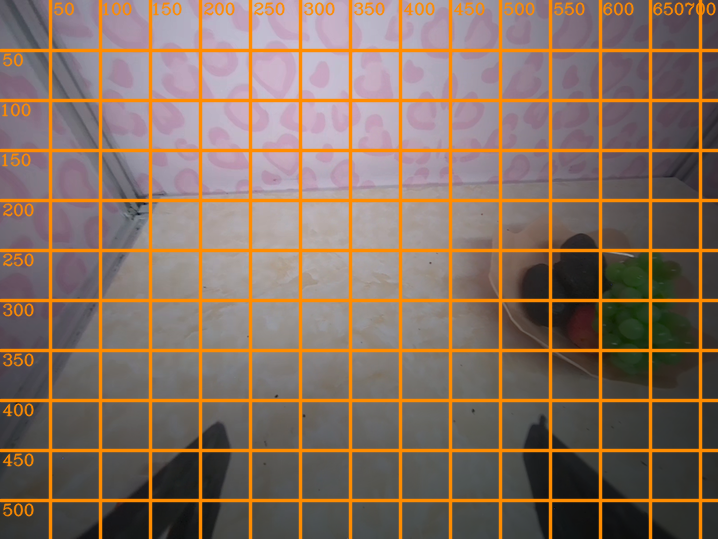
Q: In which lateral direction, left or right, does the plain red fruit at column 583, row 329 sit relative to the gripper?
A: right
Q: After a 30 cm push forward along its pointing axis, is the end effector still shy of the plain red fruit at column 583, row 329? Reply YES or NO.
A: NO.
